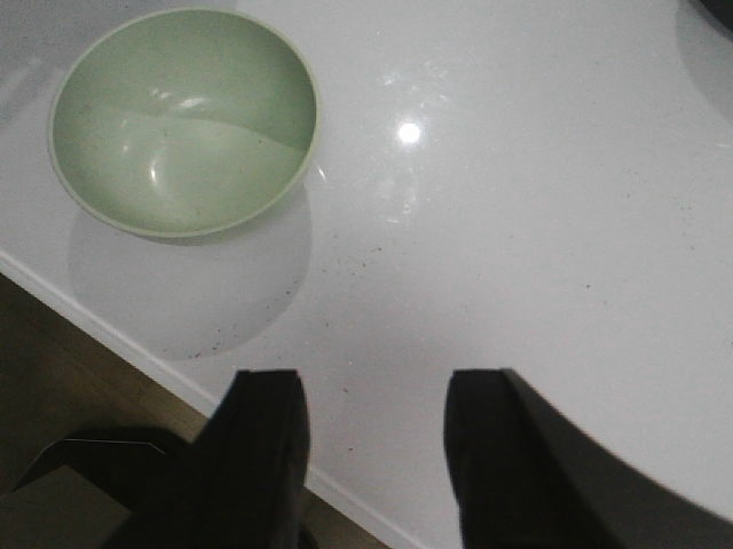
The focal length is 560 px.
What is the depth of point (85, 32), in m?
0.373
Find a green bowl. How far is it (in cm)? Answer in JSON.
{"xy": [182, 120], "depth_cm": 33.5}
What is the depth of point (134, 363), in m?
0.300
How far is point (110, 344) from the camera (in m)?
0.303
